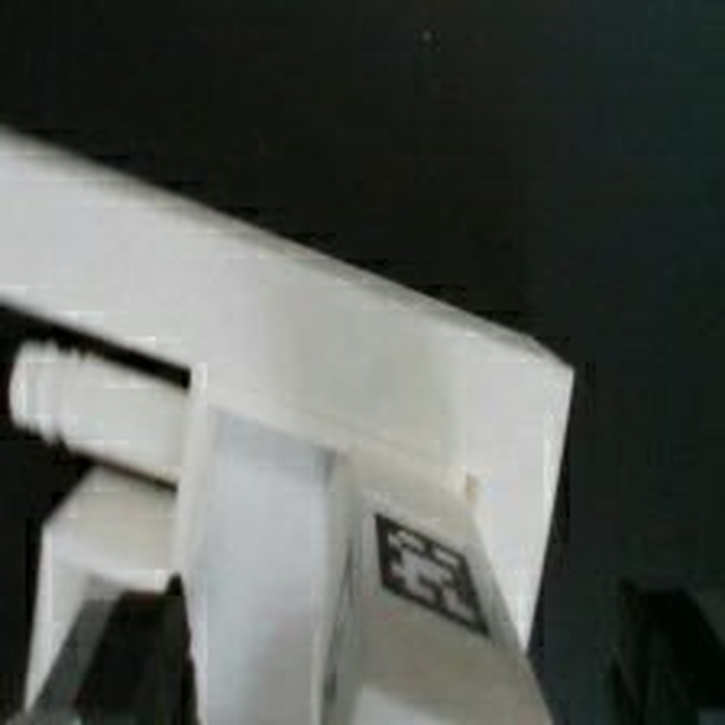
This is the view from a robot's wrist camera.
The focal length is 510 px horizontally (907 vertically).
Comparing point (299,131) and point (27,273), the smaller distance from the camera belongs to point (27,273).
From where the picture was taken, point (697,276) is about 16.0 centimeters away.
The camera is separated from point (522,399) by 13.0 centimeters.
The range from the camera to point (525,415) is 13.1 centimeters.
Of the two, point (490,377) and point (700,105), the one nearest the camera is point (490,377).
